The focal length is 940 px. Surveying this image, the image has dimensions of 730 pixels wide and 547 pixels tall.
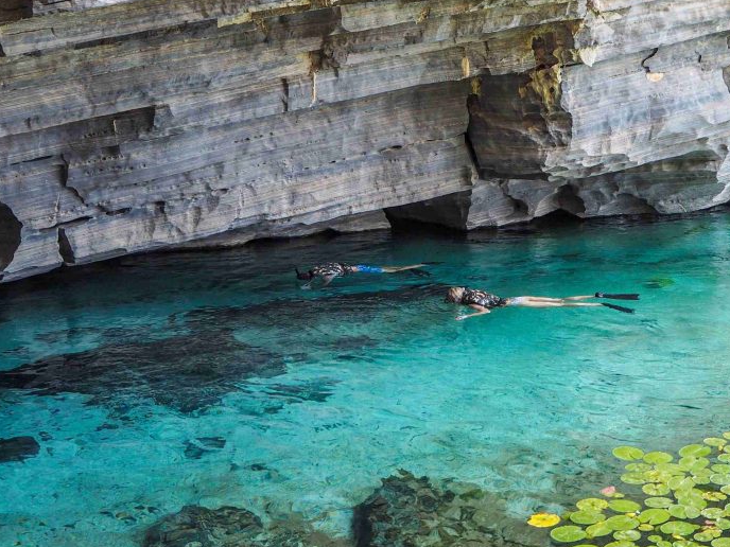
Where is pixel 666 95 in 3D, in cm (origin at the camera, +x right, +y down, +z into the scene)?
(363, -214, 1120)

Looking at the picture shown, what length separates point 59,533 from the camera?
5631 mm

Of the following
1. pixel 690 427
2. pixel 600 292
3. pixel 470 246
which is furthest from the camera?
pixel 470 246

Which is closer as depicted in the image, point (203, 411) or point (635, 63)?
point (203, 411)

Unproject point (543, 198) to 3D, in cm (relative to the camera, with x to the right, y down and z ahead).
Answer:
(257, -107, 1341)

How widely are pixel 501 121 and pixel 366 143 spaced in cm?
168

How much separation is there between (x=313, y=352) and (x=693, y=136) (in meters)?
6.07

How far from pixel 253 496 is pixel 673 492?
2581 millimetres

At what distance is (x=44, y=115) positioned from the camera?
8488 mm

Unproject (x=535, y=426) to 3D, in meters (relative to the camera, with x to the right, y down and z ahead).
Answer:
(1.25, 1.12, 6.80)

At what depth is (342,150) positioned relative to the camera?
11.5 metres

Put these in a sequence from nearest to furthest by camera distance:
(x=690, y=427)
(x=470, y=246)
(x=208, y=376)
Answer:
(x=690, y=427) < (x=208, y=376) < (x=470, y=246)

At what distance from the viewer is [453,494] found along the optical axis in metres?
5.77

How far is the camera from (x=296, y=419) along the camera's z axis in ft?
23.6

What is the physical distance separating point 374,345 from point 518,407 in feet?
6.58

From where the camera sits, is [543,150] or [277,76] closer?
[277,76]

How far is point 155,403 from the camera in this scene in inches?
300

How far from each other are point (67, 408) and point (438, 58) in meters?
5.46

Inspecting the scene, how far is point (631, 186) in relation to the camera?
13.4 m

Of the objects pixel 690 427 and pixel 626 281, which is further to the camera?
pixel 626 281

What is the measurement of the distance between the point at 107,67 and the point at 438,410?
4.17m

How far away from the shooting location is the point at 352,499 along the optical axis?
582 centimetres

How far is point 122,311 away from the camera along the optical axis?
10.2 meters
